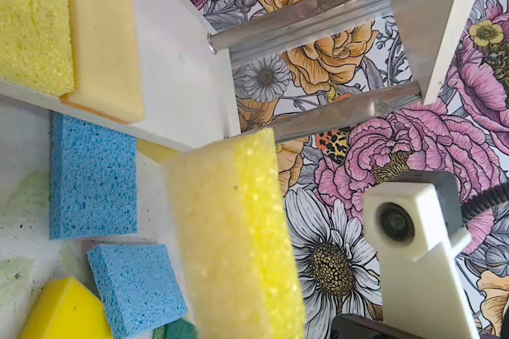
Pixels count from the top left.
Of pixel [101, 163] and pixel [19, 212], pixel [101, 163] is higher.
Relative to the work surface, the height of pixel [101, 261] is 2.4 cm.
